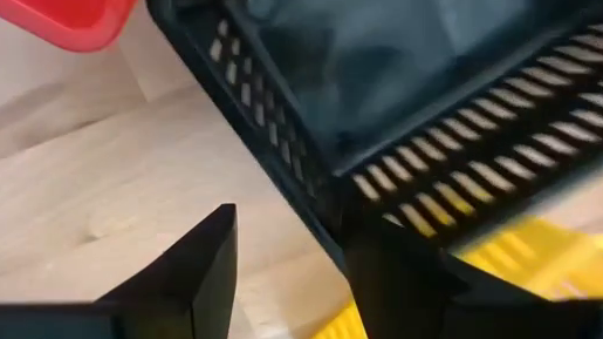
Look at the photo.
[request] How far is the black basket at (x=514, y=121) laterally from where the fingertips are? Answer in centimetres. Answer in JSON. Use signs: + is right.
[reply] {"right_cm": 8.5}
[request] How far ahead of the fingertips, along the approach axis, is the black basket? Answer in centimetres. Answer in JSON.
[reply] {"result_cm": 3.8}
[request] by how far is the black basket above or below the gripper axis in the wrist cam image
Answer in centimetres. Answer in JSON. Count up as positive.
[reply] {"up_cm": 2.2}
